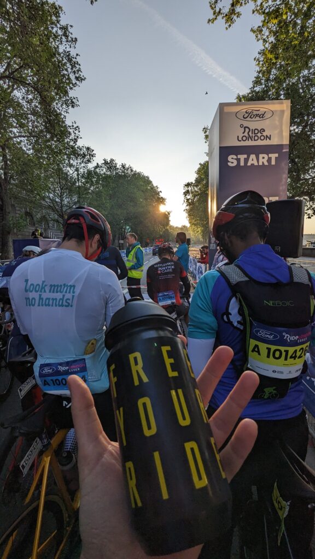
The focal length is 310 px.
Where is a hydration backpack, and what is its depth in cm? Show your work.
Position in the image: (273, 326)
Opposite edges: (269, 283), (281, 397)
Apparent size = √((281 - 269)² + (397 - 283)²) = 115 px
Real size ≈ 39.1 cm
Distance from the camera = focal length × real size / apparent size = 310 × 39.1 / 115 = 105.4 cm
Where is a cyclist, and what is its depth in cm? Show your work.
Position in the image: (70, 308)
Opposite edges: (68, 214), (114, 435)
Apparent size = √((114 - 68)² + (435 - 214)²) = 226 px
Real size ≈ 90.1 cm
Distance from the camera = focal length × real size / apparent size = 310 × 90.1 / 226 = 123.6 cm
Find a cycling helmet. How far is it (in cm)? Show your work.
Position in the image: (241, 210)
Opposite edges: (213, 222), (264, 201)
Apparent size = √((264 - 213)² + (222 - 201)²) = 55 px
Real size ≈ 23.3 cm
Distance from the camera = focal length × real size / apparent size = 310 × 23.3 / 55 = 131.3 cm
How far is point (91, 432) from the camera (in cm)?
69.9
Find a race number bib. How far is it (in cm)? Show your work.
Position in the image: (278, 350)
Opposite edges: (248, 351), (308, 349)
Apparent size = √((308 - 248)² + (351 - 349)²) = 60 px
Real size ≈ 20.2 cm
Distance from the camera = focal length × real size / apparent size = 310 × 20.2 / 60 = 104.4 cm
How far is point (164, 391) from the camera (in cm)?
55.4
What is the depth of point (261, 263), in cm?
109.5
